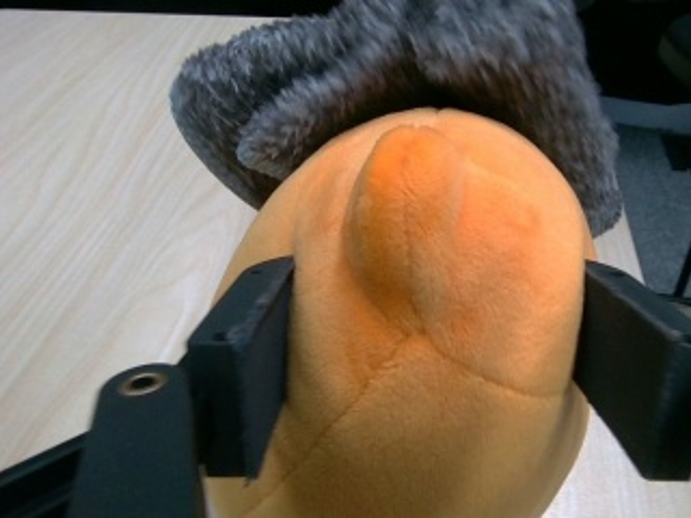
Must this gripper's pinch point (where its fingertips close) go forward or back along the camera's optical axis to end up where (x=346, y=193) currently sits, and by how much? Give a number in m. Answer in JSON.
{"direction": "back", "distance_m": 0.026}

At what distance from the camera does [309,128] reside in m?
0.123

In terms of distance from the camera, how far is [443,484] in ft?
0.250

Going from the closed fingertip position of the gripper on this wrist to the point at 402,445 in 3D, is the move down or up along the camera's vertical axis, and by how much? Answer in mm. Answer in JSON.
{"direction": "down", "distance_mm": 23}

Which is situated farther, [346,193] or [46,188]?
[46,188]

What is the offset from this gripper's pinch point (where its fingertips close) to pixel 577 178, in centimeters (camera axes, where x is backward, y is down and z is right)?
(-0.9, -2.9, 4.2)

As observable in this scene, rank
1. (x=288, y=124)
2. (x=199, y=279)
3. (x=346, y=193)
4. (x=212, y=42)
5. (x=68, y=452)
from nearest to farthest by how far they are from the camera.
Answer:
1. (x=68, y=452)
2. (x=346, y=193)
3. (x=288, y=124)
4. (x=199, y=279)
5. (x=212, y=42)

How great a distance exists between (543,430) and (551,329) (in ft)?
0.059

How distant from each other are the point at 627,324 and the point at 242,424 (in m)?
0.062

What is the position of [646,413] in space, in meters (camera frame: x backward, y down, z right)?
(-0.068, 0.024, 0.046)

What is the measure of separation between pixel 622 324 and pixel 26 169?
14.59 inches

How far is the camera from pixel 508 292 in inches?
2.97

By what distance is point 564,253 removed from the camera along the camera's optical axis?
3.15 inches

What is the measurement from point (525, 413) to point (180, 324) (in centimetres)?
19.4

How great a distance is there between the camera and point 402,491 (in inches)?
3.04

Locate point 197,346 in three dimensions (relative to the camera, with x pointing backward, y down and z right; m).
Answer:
(-0.066, 0.012, -0.020)

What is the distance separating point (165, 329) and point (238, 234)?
67 millimetres

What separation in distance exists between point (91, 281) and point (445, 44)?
0.228 meters

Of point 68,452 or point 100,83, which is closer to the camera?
point 68,452

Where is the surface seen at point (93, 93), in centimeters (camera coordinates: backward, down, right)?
(-39.2, -13.2, -19.9)

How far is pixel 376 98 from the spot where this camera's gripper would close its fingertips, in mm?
49

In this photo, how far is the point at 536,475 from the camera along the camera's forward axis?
0.266 feet

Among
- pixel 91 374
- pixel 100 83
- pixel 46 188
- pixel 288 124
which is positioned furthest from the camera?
pixel 100 83

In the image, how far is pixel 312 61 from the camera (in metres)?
0.121

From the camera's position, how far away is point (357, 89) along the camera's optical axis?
0.116m

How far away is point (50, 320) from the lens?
0.245 meters

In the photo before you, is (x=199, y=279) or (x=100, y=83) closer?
(x=199, y=279)
